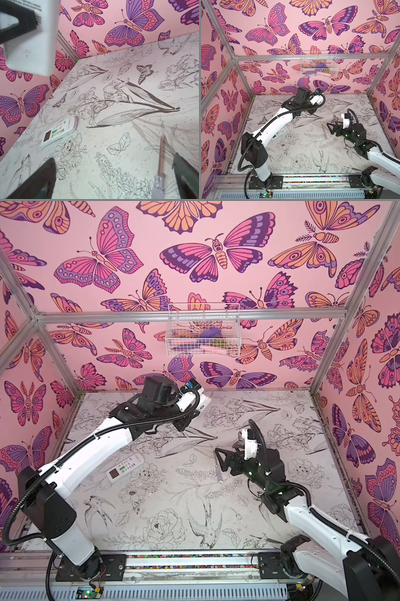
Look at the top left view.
- Give the distance from the end effector fingertips to the held remote seen at (27,45). (Unit: centimeters) Roughly is fine.
- ~14 centimetres
